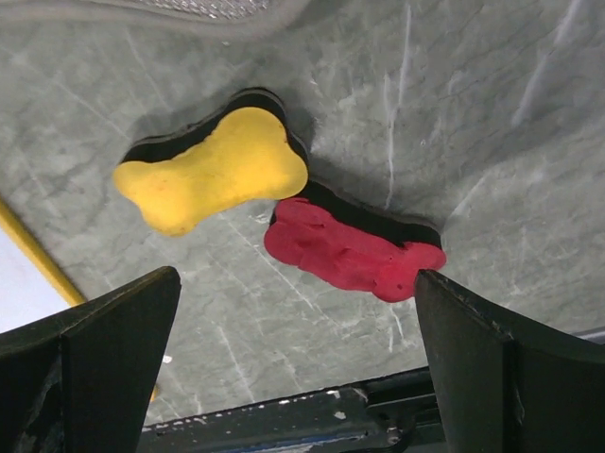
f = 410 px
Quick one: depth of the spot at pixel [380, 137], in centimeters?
Roughly 15.3 centimeters from the viewpoint.
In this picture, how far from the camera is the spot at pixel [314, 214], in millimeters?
Depth: 158 millimeters.
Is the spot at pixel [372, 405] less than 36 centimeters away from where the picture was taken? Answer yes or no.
Yes.
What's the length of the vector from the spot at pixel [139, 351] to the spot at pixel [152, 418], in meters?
Roughly 0.261 meters.
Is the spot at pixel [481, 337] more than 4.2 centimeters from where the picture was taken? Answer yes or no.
Yes.
